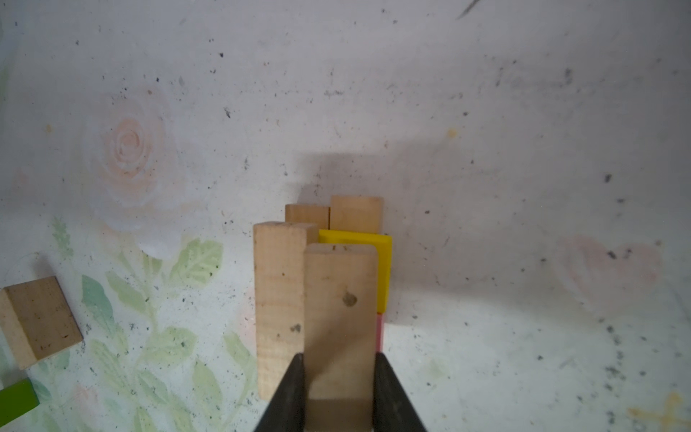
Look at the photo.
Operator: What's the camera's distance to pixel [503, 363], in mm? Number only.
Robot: 120
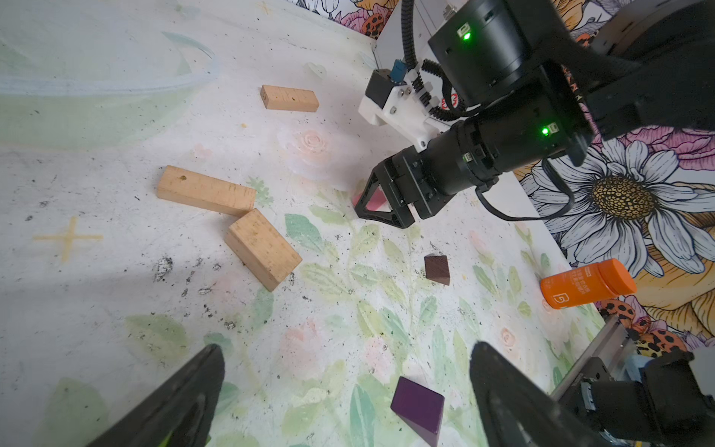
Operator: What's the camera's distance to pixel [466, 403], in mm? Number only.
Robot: 286
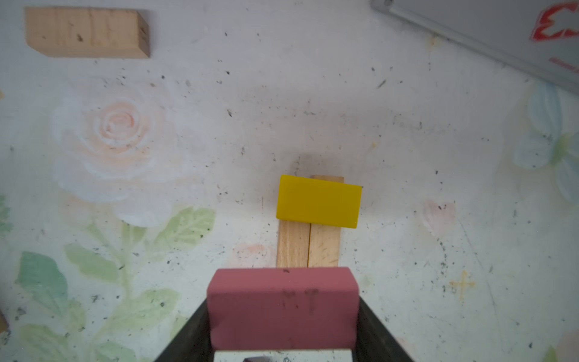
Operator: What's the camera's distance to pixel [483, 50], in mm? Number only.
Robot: 178
